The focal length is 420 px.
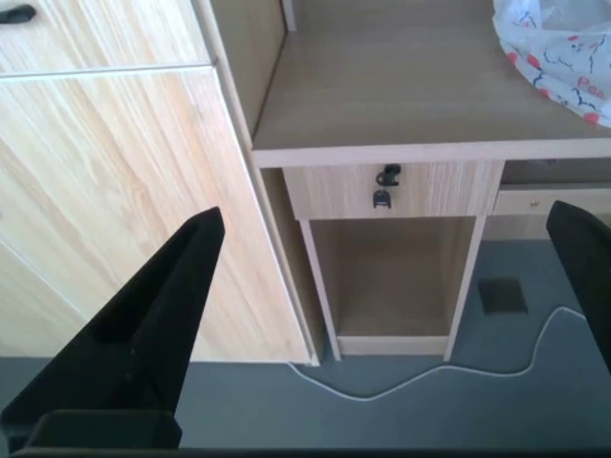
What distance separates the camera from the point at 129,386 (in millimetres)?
82

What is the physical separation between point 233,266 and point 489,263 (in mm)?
777

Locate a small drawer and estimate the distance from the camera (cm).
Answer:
[382,188], 55.4 cm

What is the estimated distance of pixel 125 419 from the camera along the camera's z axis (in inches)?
2.71

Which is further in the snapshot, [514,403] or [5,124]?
[514,403]

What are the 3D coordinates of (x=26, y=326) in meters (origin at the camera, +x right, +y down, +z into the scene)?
(-0.577, 0.204, 0.941)

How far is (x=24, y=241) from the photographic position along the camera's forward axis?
0.703m

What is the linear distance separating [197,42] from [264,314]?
0.515 metres

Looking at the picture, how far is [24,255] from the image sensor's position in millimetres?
732

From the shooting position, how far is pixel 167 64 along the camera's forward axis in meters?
0.444

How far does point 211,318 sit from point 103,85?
1.613 feet

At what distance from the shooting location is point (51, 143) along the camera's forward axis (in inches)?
21.37

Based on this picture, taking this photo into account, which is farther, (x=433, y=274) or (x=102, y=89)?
(x=433, y=274)

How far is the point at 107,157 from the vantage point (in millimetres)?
550

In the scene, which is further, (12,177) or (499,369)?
(499,369)

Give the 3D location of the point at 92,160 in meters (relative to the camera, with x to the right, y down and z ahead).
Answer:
(-0.262, -0.084, 0.556)

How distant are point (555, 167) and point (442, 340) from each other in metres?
0.506

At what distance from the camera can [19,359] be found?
3.571 feet
